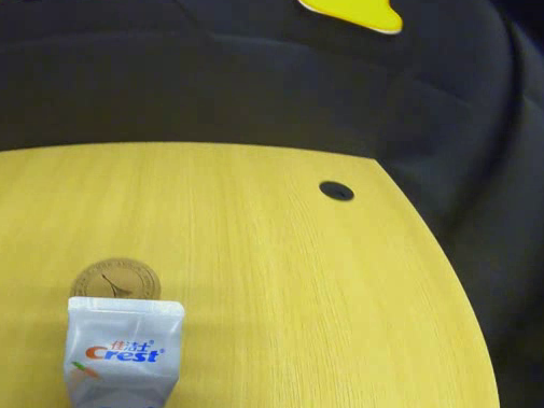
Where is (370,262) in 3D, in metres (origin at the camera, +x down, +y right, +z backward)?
(0.071, 0.126, -0.422)

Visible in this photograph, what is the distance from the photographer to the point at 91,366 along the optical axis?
86mm

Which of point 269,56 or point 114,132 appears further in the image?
point 114,132

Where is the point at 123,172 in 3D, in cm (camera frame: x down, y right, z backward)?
(-5.9, -21.9, -49.2)

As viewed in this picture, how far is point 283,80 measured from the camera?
52.9 centimetres

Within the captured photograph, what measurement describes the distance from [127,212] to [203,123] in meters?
0.241

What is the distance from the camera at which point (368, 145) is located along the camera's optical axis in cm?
65.9

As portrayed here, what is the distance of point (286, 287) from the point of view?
0.355 metres

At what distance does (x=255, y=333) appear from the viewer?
0.977ft

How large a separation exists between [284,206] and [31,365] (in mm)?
378

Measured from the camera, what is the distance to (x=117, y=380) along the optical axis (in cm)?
8.9

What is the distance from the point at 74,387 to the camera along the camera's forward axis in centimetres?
8.3

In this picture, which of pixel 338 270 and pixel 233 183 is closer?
pixel 338 270

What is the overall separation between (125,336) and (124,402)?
27 mm

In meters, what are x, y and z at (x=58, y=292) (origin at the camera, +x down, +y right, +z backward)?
(0.096, -0.206, -0.281)

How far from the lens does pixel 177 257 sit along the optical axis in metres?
0.360

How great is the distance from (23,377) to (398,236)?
0.495m

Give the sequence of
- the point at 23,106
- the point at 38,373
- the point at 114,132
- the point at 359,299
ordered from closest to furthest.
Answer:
1. the point at 38,373
2. the point at 359,299
3. the point at 23,106
4. the point at 114,132

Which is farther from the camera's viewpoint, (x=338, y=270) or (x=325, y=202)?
(x=325, y=202)

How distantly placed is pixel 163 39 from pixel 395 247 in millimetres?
440

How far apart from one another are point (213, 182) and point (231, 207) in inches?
2.72

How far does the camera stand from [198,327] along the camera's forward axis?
0.288 m

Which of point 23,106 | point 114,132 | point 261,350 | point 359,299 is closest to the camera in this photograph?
point 261,350
